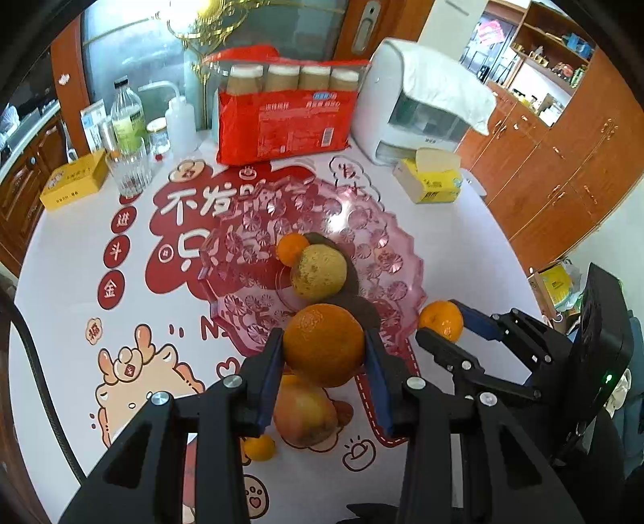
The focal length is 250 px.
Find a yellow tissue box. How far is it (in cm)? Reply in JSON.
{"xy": [430, 181], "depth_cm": 45.4}
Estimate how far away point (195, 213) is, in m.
0.361
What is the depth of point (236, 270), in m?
0.294
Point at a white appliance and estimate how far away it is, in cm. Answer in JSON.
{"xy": [418, 108], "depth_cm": 39.1}
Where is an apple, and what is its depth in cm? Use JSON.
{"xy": [303, 410], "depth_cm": 20.4}
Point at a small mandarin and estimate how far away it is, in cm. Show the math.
Position in the image: (291, 249)
Endpoints: (280, 261), (300, 234)
Apparent size = sqrt((300 - 280)**2 + (261 - 234)**2) = 34 px
True size ~ 4.5 cm
Distance = focal length * true size / apparent size = 250 * 4.5 / 34 = 33.1 cm
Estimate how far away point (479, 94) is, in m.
0.357
